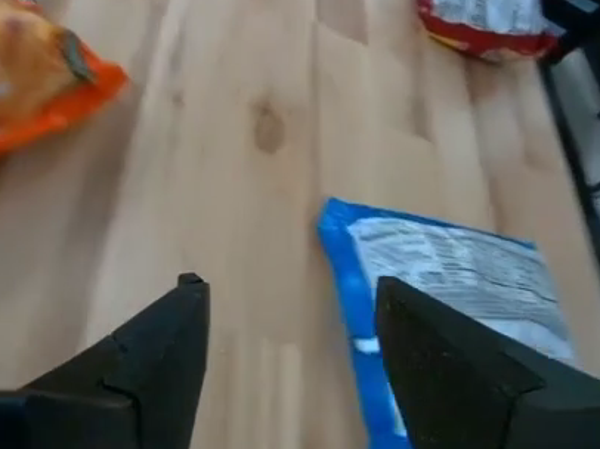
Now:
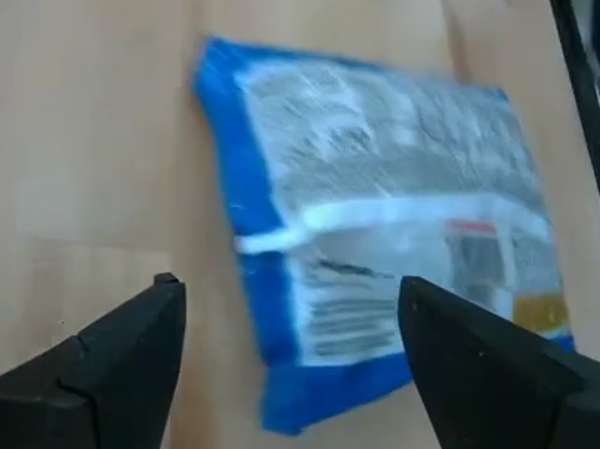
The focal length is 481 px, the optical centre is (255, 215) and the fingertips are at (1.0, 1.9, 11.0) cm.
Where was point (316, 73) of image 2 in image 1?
[399, 225]
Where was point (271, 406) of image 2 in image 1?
out of view
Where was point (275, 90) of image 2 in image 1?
[373, 237]
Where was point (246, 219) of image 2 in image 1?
[358, 326]
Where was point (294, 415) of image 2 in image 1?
out of view
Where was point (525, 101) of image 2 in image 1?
[550, 250]
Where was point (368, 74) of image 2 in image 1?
[434, 227]
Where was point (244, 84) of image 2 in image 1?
[352, 232]
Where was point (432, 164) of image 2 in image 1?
[485, 297]
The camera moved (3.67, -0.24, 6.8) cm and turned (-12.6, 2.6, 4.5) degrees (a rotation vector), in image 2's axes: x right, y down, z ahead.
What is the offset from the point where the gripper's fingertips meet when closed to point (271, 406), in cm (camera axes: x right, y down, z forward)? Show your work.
Same point in image 1: out of view, so can't triangulate
Depth by eye ~ 12.4 cm
Right of the camera = (x - centre x) * depth / focal length = (271 - 255) * 12.4 / 481 = 0.4 cm
Down from the camera = (y - centre y) * depth / focal length = (406 - 215) * 12.4 / 481 = 4.9 cm
Offset = (right, down, depth) - fingertips = (0.4, 4.9, 12.4) - (1.0, 1.9, 11.0) = (-0.6, 3.0, 1.4) cm
Between the fingers? no
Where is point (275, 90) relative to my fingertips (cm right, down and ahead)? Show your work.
Same point in image 1: (373, 237)
Lens distortion: small
Without the rotation = (373, 237) rotated by (12.6, -2.6, -4.5) degrees = (349, 122)
Disparity in x = 349 - 275 = 74 px
Pixels from centre = 349 - 255 = 94 px
Depth = (focal length * move right - pixels from centre * move ahead) / disparity = (481 * 3.67 - 94 * 6.8) / 74 = (1765.27 - 639.2) / 74 = 1126.07 / 74 = 15.2 cm
Right of the camera = (x - centre x) * depth / focal length = (275 - 255) * 15.2 / 481 = 0.6 cm
Down from the camera = (y - centre y) * depth / focal length = (90 - 215) * 15.2 / 481 = -4.0 cm
Offset = (right, down, depth) - fingertips = (0.6, -4.0, 15.2) - (1.0, 1.9, 11.0) = (-0.4, -5.9, 4.2) cm
Between the fingers? no
